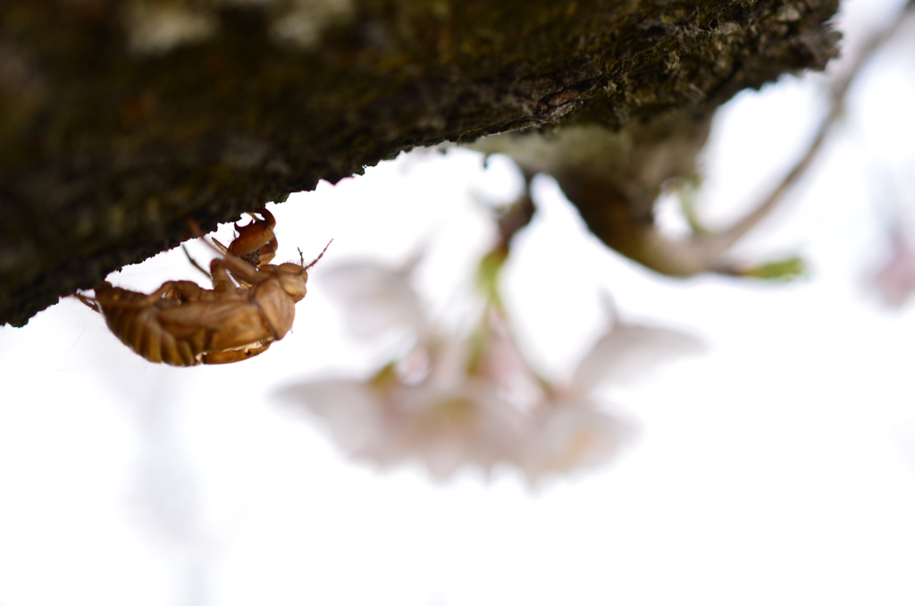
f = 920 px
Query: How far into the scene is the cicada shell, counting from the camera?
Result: 0.116 m.
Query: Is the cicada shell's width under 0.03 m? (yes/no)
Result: Yes.
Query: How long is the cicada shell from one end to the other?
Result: 0.028 m.
